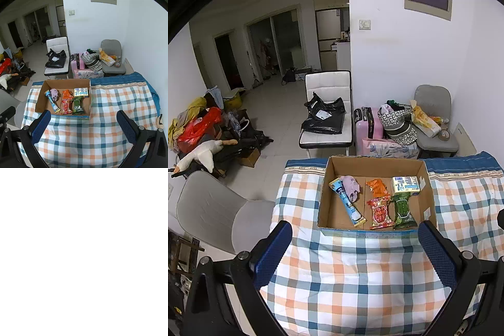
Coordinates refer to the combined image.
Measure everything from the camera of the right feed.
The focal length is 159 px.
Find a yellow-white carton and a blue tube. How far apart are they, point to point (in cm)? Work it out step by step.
Yellow-white carton: pixel (405, 184), depth ≈ 53.9 cm
Blue tube: pixel (346, 203), depth ≈ 51.3 cm
Gap across the image ≈ 21.3 cm
Depth gap = 53.9 − 51.3 = 2.6 cm
Distance = √(gap across the image² + depth gap²) = √(21.3² + 2.6²) = 21.5 cm
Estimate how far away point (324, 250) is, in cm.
44.7
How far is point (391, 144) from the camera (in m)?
1.278
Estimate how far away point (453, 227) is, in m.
0.484
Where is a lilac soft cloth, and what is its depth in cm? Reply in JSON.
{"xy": [351, 186], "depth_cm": 54.4}
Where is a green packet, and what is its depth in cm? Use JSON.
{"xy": [402, 211], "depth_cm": 48.5}
